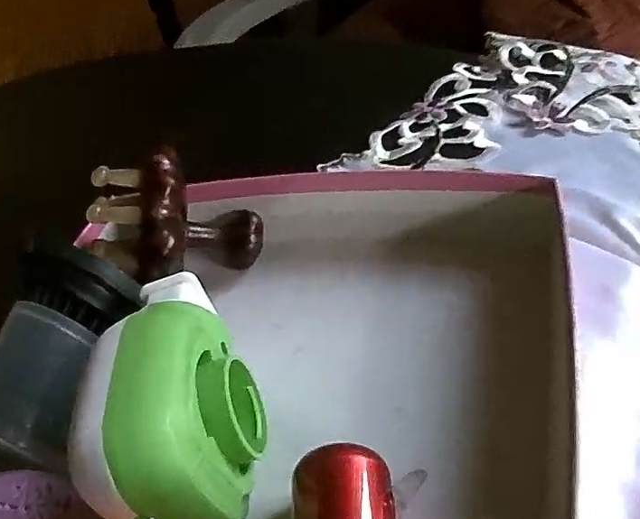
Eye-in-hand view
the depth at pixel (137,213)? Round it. Roughly 7 in from the viewpoint.
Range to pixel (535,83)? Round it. It's roughly 11 in from the lens.
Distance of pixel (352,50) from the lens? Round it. Close to 15 in.
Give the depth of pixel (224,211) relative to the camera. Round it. Roughly 9 in.
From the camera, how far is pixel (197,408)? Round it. The camera is 5 in from pixel (197,408).
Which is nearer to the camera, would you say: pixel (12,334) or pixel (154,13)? Pixel (12,334), I think.
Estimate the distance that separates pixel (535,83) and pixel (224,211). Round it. Estimated: 7 in.
